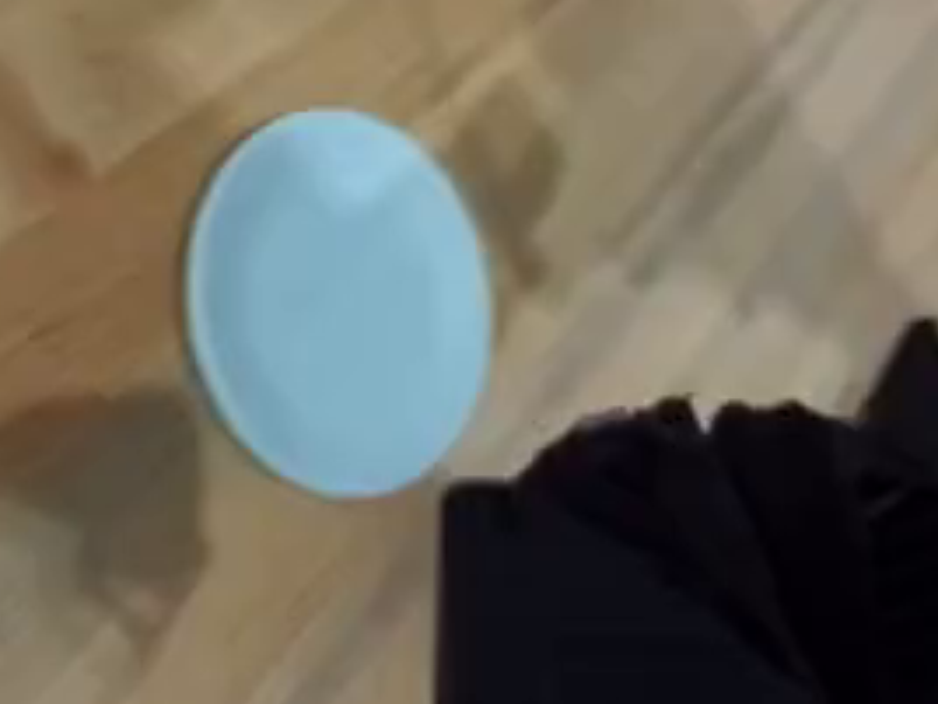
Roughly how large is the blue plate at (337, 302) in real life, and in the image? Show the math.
Physical size ≈ 11.6 cm
Edges: (337, 110), (337, 499)
Size in pixels = 499 − 110 = 389 px
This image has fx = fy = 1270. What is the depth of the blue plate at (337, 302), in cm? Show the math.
Distance from the camera = focal length × physical size ÷ size in pixels = 1270 × 11.6 ÷ 389 = 37.9 cm
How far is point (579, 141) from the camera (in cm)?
47.0
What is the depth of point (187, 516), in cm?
34.0
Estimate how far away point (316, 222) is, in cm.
37.6
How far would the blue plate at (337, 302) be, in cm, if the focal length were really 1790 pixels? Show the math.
Distance from the camera = focal length × physical size ÷ size in pixels = 1790 × 11.6 ÷ 389 = 53.4 cm
